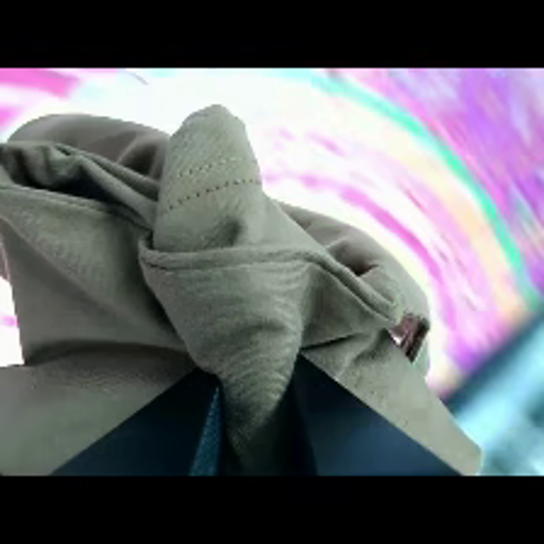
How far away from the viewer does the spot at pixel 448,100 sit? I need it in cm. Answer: About 58.9 cm
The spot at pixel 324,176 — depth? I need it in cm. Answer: About 53.0 cm
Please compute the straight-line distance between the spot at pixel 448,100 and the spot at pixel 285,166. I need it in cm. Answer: About 20.1 cm
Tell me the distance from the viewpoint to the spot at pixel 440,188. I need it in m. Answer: About 0.578 m
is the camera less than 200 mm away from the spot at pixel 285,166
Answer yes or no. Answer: No
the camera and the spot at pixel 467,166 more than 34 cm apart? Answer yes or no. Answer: Yes
